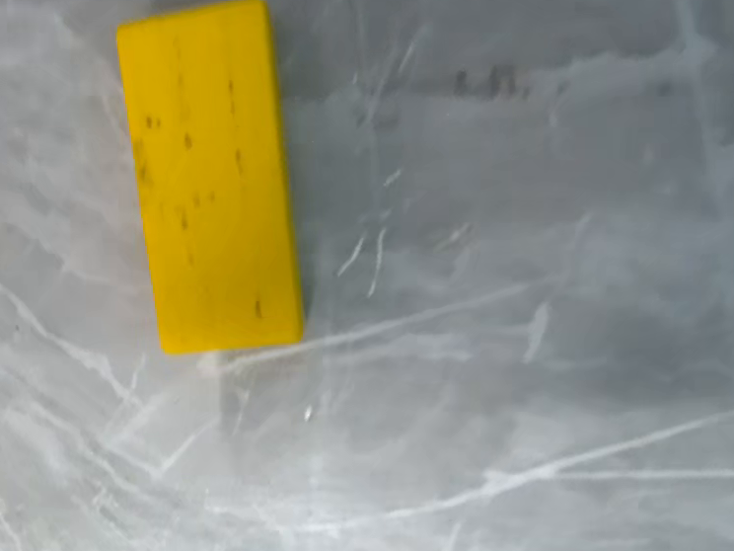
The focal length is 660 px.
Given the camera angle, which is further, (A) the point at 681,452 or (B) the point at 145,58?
(A) the point at 681,452

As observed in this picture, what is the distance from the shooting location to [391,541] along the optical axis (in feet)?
0.482

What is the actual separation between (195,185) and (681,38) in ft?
0.302

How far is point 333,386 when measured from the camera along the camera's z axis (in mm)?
144

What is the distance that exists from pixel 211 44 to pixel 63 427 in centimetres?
8.6

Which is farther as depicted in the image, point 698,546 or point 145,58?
point 698,546

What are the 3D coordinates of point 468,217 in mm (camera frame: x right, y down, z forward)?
(19, -10, 141)

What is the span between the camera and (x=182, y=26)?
0.406 ft

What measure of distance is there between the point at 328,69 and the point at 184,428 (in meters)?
0.077

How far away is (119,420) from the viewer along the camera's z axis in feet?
0.471

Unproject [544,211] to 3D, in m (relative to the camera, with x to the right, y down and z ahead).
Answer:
(0.033, -0.011, 0.141)

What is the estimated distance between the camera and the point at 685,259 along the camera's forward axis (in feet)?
0.468

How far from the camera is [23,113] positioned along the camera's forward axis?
5.43 inches

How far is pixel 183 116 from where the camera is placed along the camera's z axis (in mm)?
125

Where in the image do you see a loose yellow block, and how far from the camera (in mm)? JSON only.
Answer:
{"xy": [214, 177], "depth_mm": 126}

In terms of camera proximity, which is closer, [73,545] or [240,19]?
[240,19]

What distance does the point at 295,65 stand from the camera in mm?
138

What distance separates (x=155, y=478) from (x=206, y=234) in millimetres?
57
